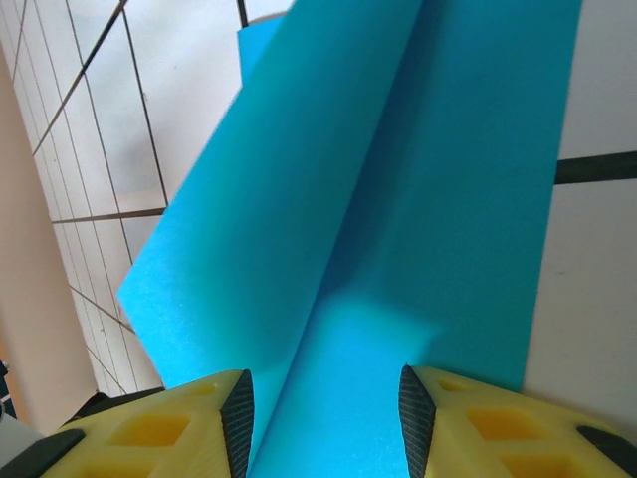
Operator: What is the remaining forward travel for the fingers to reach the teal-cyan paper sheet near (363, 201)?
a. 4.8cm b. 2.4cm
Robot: b.
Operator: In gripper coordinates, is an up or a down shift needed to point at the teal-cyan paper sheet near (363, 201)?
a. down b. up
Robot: b.
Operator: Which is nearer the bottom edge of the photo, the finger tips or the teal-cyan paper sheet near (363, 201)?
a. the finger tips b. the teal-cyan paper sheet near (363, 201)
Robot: a.
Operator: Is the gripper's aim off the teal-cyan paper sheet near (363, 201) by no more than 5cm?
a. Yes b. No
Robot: a.
